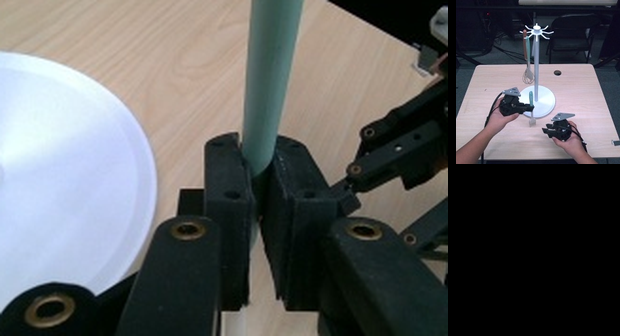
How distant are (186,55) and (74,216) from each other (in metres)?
0.183

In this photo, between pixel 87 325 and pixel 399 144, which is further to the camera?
pixel 399 144

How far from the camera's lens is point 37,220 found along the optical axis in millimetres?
236

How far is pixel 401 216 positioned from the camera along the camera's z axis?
1.059ft

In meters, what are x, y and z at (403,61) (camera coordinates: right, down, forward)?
(0.198, -0.117, 0.450)

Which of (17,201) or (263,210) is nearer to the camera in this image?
(263,210)

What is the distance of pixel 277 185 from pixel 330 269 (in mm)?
23

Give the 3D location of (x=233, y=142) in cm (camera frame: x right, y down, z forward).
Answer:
(0.3, -0.7, 11.4)

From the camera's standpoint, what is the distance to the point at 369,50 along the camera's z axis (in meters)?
0.443

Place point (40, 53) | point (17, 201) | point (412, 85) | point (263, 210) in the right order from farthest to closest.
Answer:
point (412, 85) → point (40, 53) → point (17, 201) → point (263, 210)

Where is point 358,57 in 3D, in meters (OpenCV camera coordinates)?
(0.141, -0.116, 0.430)

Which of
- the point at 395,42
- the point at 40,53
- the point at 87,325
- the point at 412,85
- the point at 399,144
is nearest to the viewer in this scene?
the point at 87,325

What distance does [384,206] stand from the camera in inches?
12.77

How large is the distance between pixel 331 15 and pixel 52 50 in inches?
11.88

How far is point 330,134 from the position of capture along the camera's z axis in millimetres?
353

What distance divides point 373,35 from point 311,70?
4.81 inches

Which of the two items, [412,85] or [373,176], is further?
[412,85]

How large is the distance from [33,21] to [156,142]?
15.3 cm

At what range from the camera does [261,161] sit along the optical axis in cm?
10.1

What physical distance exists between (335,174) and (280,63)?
262 millimetres

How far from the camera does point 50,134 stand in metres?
0.269

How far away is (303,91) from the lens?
0.376 meters

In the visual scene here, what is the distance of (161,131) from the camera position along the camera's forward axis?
0.309m
